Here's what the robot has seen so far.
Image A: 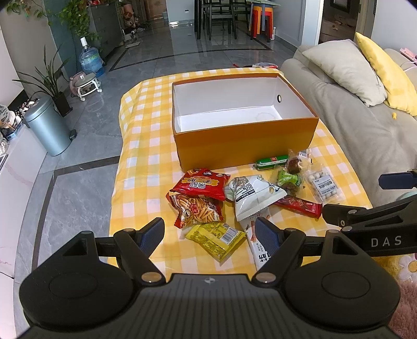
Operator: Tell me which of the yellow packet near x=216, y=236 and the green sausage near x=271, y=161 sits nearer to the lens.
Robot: Looks like the yellow packet.
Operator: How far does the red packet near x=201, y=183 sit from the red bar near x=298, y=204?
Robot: Close to 18.8 centimeters.
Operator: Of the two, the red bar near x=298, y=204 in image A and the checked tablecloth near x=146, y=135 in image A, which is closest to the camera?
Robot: Closer: the red bar
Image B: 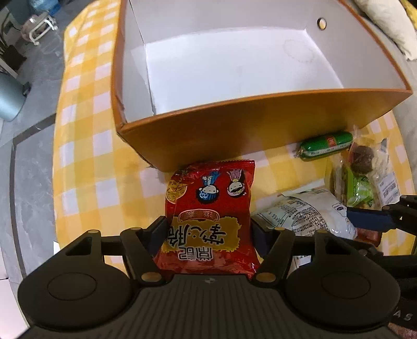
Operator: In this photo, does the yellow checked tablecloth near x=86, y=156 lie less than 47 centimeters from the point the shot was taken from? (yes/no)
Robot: yes
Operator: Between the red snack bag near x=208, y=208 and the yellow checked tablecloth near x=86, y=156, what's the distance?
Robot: It comes to 16.9 centimeters.
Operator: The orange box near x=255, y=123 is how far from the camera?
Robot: I'd say 12.7 centimeters.
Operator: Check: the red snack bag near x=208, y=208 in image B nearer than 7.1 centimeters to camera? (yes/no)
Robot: no
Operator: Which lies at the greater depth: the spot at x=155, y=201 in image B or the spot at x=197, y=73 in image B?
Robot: The spot at x=197, y=73 in image B lies farther out.
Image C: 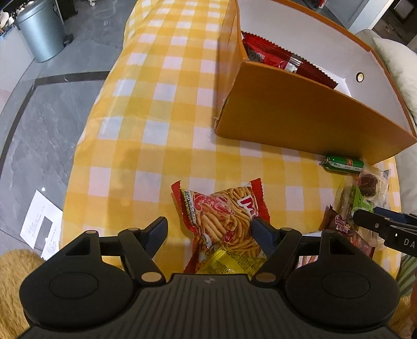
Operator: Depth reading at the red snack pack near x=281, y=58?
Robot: Somewhere near 13.3 centimeters.
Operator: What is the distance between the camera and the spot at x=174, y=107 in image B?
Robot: It's roughly 21.9 centimeters from the lens.
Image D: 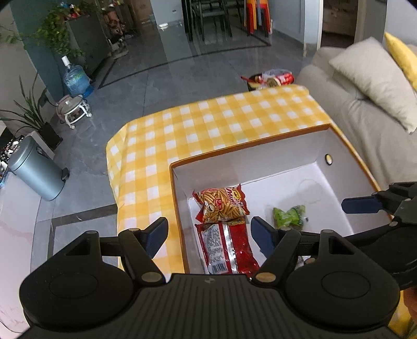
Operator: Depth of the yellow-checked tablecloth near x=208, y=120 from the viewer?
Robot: Roughly 51.3 centimeters.
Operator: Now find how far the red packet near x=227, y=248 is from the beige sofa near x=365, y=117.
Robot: I'd say 62.2 centimeters.
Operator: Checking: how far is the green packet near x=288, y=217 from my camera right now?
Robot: Looks like 29.0 centimeters.
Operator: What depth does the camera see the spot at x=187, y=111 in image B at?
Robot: About 9.5 centimeters from the camera.
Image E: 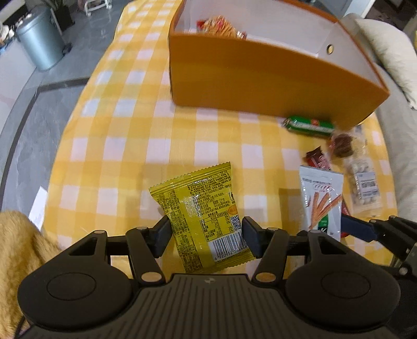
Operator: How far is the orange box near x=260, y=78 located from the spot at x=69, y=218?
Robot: About 27.6 centimeters.
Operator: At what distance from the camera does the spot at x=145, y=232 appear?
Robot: The camera is 10.6 centimeters from the spot at x=145, y=232.
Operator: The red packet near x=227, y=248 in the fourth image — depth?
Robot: Close to 29.2 centimeters.
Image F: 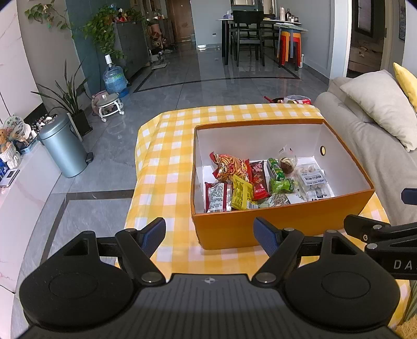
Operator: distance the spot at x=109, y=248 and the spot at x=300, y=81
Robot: Roughly 251.9 centimeters in a straight line.
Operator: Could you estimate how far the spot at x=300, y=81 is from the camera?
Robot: Approximately 199.0 centimeters.
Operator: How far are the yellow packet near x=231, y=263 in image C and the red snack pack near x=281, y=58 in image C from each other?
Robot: Just about 18.8 centimeters.
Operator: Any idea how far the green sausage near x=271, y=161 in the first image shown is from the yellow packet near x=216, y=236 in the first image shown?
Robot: About 19.7 centimeters.
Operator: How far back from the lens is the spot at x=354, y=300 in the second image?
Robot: 3.8 centimeters from the camera.
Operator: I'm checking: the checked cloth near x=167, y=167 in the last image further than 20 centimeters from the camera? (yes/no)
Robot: yes
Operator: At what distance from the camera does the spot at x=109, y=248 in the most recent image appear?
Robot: Approximately 8.3 centimeters.
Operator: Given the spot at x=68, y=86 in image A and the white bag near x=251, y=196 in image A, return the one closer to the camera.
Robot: That would be the white bag near x=251, y=196 in image A.
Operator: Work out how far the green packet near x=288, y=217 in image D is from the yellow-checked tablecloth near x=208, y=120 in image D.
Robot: Straight line: 33.5 centimeters.
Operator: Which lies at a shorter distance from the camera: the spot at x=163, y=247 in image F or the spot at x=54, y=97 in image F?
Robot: The spot at x=163, y=247 in image F is closer to the camera.
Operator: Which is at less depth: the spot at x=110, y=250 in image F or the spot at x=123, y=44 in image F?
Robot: The spot at x=110, y=250 in image F, by the look of it.
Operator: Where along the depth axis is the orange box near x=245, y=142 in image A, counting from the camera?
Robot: 36.8 centimeters.
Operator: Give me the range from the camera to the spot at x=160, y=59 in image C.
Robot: Maybe 25.0 centimeters.
